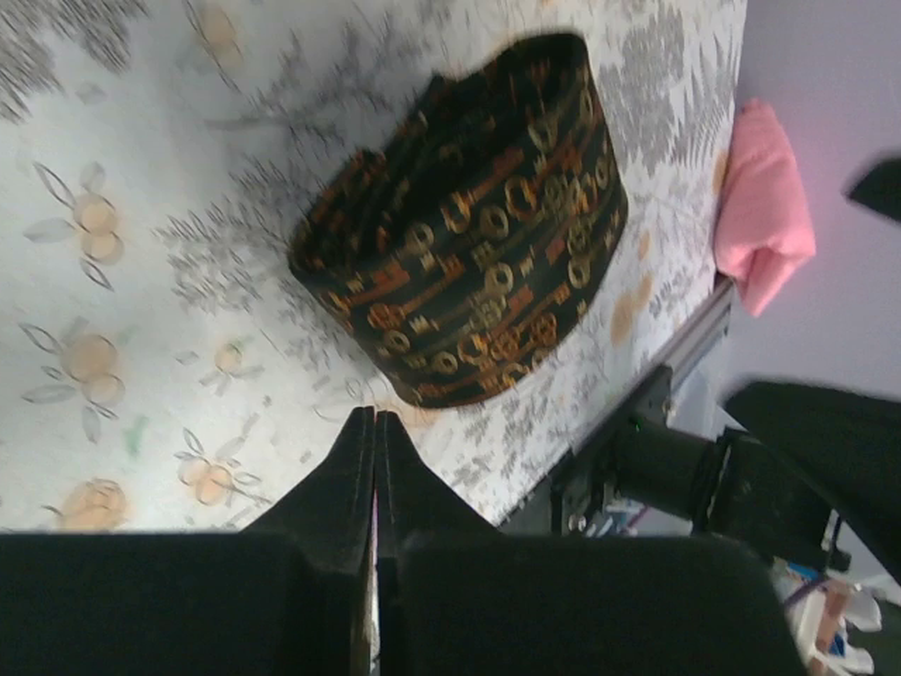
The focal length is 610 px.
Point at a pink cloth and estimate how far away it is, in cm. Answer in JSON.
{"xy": [763, 245], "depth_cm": 53.1}
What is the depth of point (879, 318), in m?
0.585
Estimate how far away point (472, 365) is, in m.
0.194
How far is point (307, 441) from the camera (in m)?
0.224
